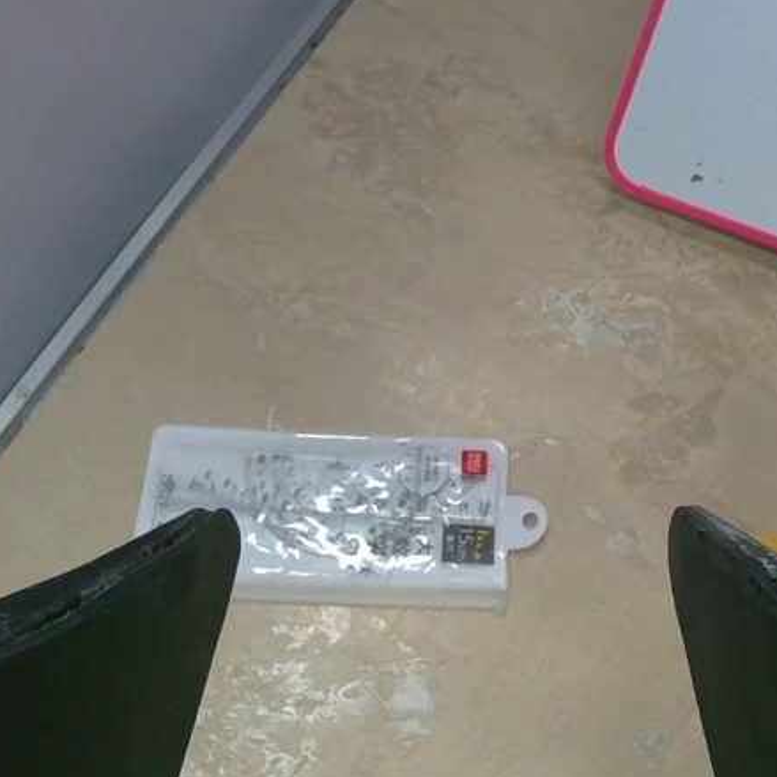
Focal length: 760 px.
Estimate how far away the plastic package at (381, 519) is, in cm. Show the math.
Actual size ≈ 19.2 cm
Edges: (139, 509), (544, 527)
Apparent size = √((544 − 139)² + (527 − 509)²) = 405 px
Depth = focal length × actual size / apparent size = 760 × 19.2 / 405 = 36.0 cm
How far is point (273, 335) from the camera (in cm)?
39.7
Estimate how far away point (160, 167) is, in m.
0.437
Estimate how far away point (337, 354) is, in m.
0.395
